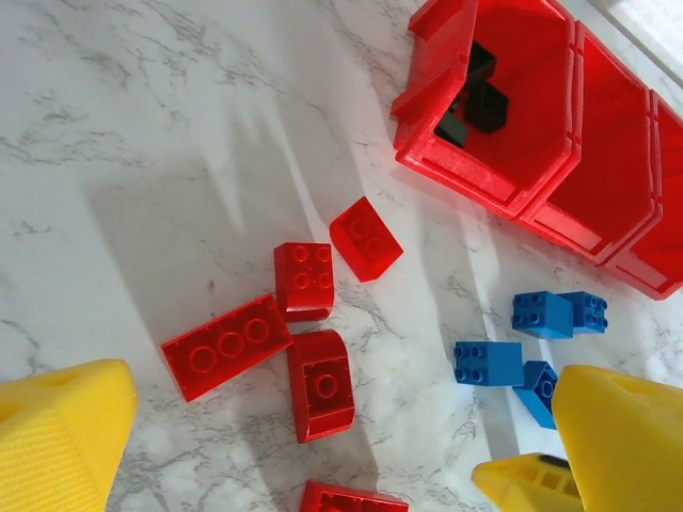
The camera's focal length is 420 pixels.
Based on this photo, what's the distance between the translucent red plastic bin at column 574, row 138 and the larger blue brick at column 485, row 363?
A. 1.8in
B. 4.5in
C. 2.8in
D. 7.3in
D
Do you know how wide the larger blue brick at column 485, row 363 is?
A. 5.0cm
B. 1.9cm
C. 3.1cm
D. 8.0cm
C
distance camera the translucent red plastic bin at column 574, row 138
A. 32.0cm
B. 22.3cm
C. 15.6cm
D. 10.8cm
A
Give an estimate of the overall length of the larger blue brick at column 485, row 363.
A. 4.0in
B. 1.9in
B
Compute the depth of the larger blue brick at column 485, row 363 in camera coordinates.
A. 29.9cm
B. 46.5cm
A
